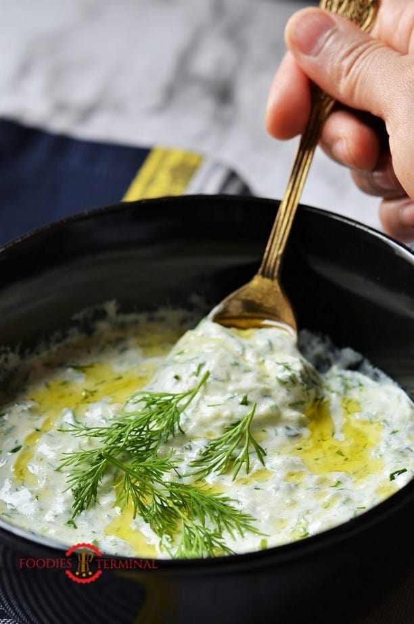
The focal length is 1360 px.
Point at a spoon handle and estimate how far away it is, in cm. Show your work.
Pixel: (295, 184)
Edges: (266, 276), (323, 91)
Size in the image = √((323 - 266)² + (276 - 91)²) = 194 px
Actual size ≈ 7.0 cm
Distance = focal length × actual size / size in the image = 1360 × 7.0 / 194 = 49.1 cm
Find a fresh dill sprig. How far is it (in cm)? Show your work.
Pixel: (151, 476)
Edges: (76, 423), (231, 552)
Size in the image = √((231 - 76)² + (552 - 423)²) = 202 px
Actual size ≈ 6.3 cm
Distance = focal length × actual size / size in the image = 1360 × 6.3 / 202 = 42.4 cm
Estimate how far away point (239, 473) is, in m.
0.429
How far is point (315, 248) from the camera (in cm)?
48.9
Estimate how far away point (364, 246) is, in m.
0.475
